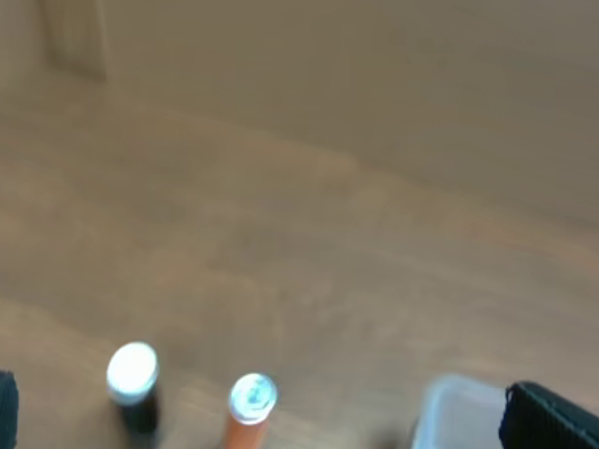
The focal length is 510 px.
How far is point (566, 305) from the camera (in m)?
0.575
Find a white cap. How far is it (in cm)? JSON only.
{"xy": [133, 368], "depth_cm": 33.3}
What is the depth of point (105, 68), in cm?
75.7
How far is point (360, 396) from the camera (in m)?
0.468
